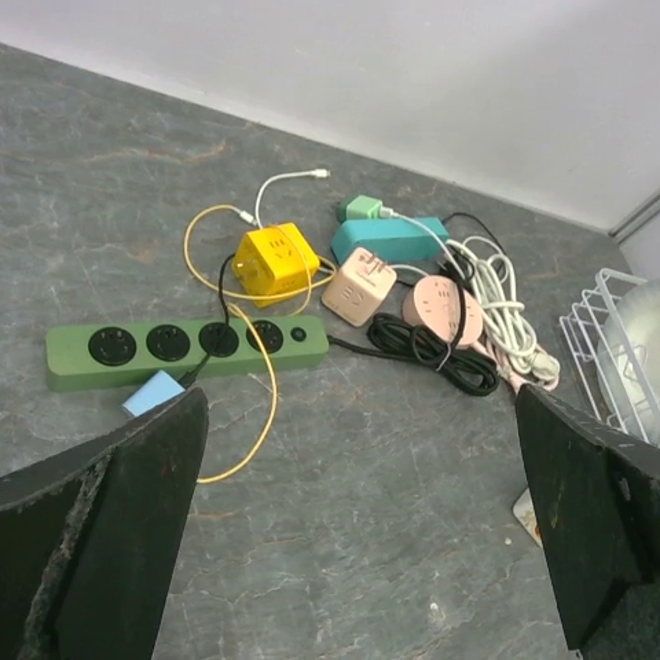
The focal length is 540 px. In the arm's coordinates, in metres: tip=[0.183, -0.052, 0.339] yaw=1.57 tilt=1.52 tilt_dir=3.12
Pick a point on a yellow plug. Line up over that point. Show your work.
Yellow plug: pixel (268, 264)
Going straight down, the gripper lands at: (162, 603)
Offset right in the image: about 0.028 m
Offset up in the image: about 0.294 m
Image right, in the arm's axes = (cos(yaw), sin(yaw)) = (cos(1.57), sin(1.57)) = (0.001, 1.000)
Image up, in the arm's axes = (-sin(yaw), cos(yaw)) = (-1.000, 0.001)
Move = offset right * image right + offset up * image up = 0.028 * (0.001, 1.000) + 0.294 * (-1.000, 0.001) = (-0.294, 0.028) m
Goal = tip + move = (0.183, -0.052) + (-0.294, 0.028) = (-0.111, -0.024) m
Distance to move = sqrt((-0.294)^2 + 0.028^2) = 0.295 m
Lined up already (within 0.02 m)? 0.295 >= 0.02, so no
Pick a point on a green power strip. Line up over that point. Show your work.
Green power strip: pixel (125, 349)
Going straight down, the gripper lands at: (162, 603)
Offset right in the image: about -0.074 m
Offset up in the image: about 0.181 m
Image right, in the arm's axes = (cos(yaw), sin(yaw)) = (cos(1.57), sin(1.57)) = (0.001, 1.000)
Image up, in the arm's axes = (-sin(yaw), cos(yaw)) = (-1.000, 0.001)
Move = offset right * image right + offset up * image up = -0.074 * (0.001, 1.000) + 0.181 * (-1.000, 0.001) = (-0.181, -0.074) m
Goal = tip + move = (0.183, -0.052) + (-0.181, -0.074) = (0.002, -0.126) m
Distance to move = sqrt((-0.181)^2 + (-0.074)^2) = 0.196 m
Lined up already (within 0.02 m)? 0.196 >= 0.02, so no
